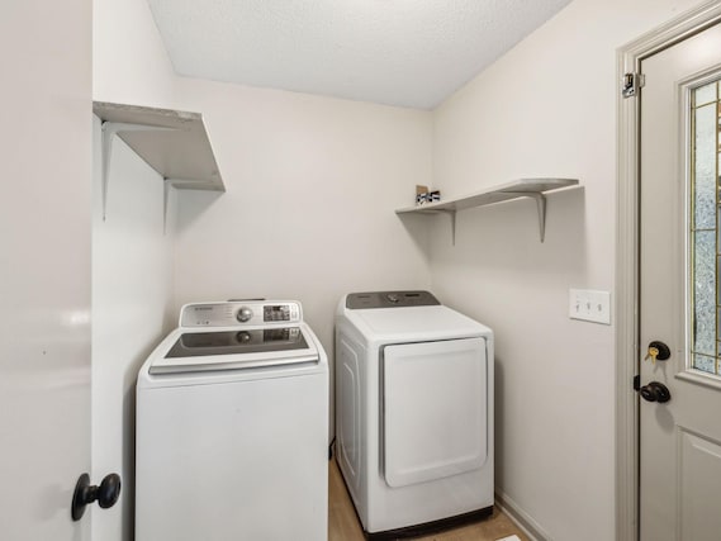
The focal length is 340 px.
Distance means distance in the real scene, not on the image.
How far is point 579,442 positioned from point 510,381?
438 millimetres

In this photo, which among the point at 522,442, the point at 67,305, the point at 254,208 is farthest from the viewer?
the point at 254,208

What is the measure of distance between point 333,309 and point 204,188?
116cm

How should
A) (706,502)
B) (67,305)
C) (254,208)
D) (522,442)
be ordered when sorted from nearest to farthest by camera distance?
(67,305), (706,502), (522,442), (254,208)

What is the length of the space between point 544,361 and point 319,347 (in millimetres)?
1098

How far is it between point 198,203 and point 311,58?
3.65 ft

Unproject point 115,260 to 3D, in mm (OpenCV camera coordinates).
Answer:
(-832, -34, 1130)

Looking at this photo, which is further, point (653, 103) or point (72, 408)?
point (653, 103)

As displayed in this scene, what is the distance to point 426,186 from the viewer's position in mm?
2661

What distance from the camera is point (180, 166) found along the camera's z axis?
61.9 inches

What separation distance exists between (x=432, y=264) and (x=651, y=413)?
1578 mm

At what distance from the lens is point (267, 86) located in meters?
2.25

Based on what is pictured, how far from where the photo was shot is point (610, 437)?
138cm

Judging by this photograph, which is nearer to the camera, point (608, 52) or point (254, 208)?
point (608, 52)

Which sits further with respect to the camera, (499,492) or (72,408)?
(499,492)

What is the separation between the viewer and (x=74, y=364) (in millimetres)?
584

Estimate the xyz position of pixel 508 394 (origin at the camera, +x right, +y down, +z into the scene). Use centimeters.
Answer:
(83, 70, 191)

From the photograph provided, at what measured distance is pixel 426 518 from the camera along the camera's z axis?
5.62 ft

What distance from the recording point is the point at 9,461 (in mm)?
395

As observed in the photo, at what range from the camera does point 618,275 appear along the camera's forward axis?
4.34 ft

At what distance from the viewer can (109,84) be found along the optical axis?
3.44 ft

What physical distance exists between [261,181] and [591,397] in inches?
84.9

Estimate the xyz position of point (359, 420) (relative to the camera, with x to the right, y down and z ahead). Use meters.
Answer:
(-0.01, 0.79, 1.77)
